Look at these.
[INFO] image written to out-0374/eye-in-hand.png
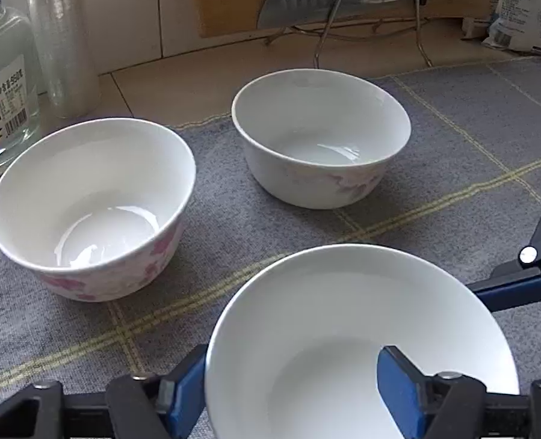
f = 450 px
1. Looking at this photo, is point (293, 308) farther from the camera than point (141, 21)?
no
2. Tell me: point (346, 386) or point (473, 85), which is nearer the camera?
point (346, 386)
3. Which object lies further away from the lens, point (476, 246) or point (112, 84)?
point (112, 84)
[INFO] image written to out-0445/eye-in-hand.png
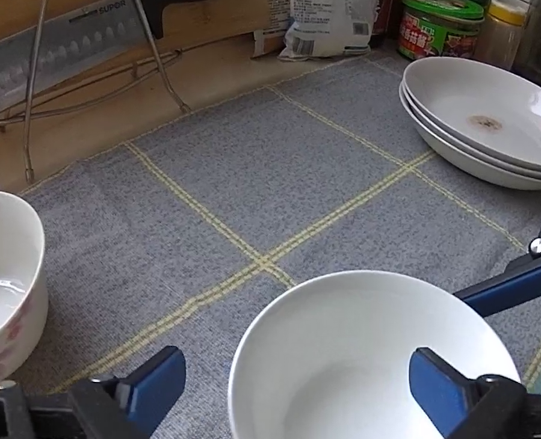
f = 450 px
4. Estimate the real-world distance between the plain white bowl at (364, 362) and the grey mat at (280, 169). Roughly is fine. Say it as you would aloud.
seventeen centimetres
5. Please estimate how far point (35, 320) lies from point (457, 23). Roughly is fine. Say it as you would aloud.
forty-nine centimetres
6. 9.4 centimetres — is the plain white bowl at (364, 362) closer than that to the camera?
no
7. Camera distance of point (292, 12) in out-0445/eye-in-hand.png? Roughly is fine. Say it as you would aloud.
forty-four centimetres
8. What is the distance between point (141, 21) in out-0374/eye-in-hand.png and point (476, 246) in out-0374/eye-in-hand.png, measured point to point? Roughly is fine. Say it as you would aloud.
thirty-five centimetres
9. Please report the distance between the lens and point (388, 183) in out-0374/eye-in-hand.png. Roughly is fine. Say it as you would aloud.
thirty centimetres
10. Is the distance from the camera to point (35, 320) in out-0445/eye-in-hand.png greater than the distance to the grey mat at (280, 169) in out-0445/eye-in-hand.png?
no
